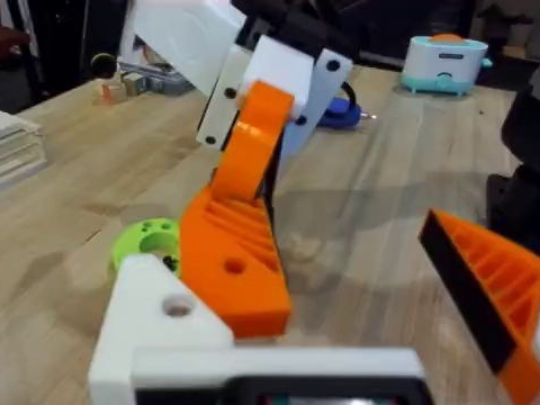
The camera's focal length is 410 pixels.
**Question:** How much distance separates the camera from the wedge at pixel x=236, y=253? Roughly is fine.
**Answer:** around 15 centimetres

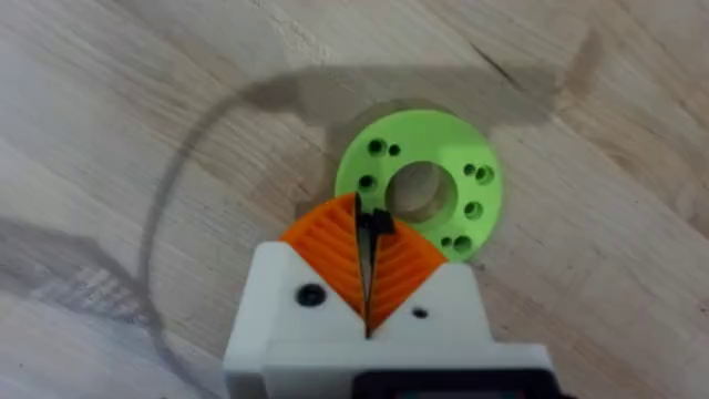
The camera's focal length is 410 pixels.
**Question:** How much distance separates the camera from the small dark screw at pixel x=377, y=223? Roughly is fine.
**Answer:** around 19 centimetres

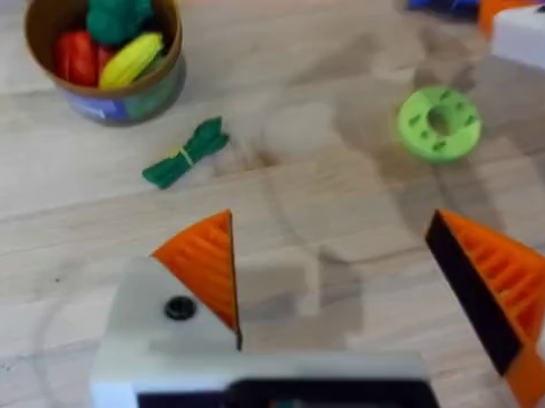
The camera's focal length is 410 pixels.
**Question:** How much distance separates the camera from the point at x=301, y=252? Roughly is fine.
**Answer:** around 44 centimetres

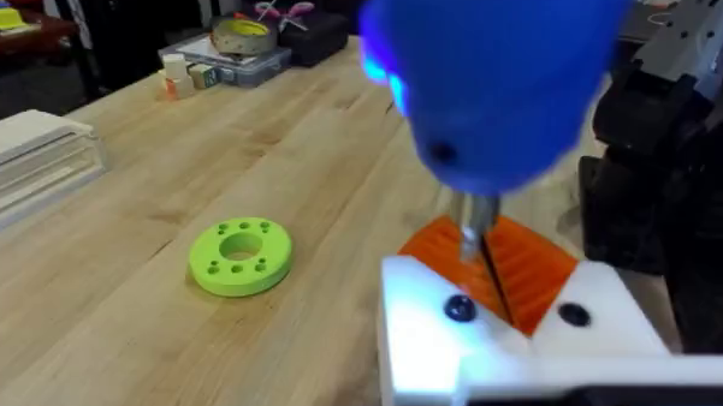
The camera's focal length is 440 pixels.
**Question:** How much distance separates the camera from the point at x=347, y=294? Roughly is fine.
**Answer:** around 37 centimetres

